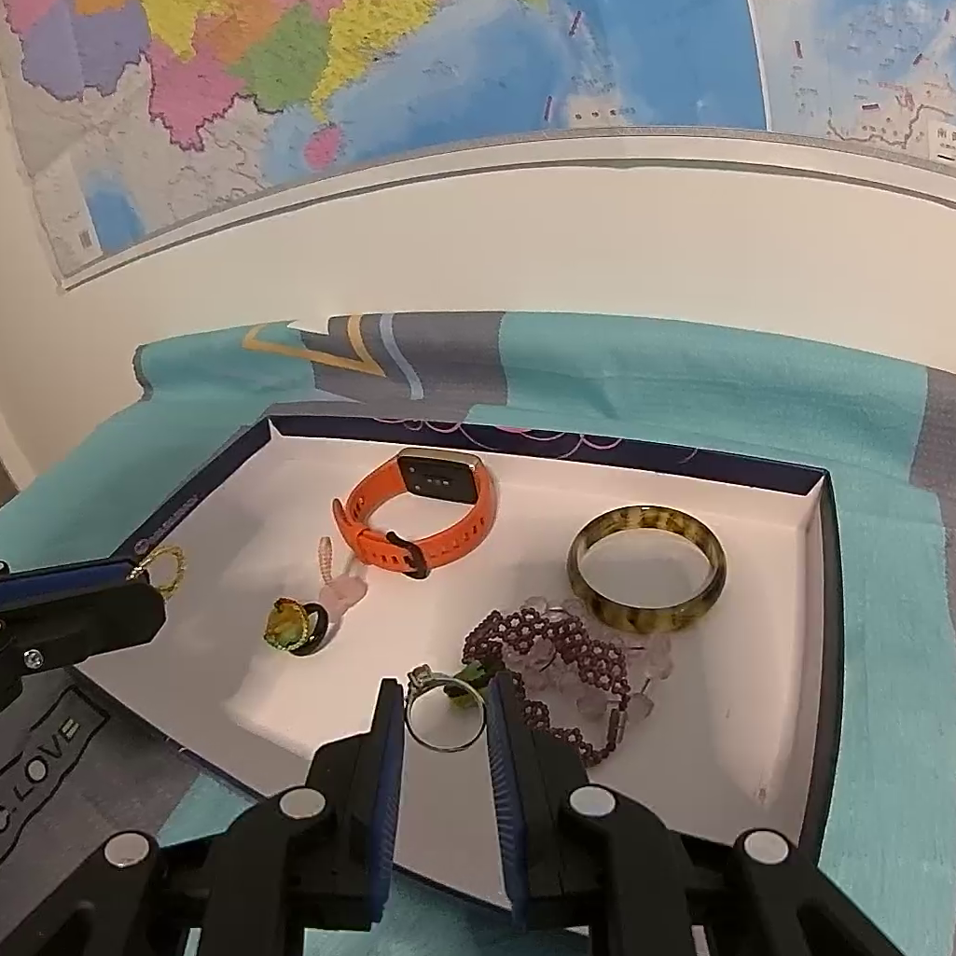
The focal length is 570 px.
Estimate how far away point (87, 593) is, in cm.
12.6
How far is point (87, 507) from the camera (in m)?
0.367
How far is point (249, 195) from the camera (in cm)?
36.5
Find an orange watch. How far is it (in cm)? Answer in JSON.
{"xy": [420, 471], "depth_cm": 26.6}
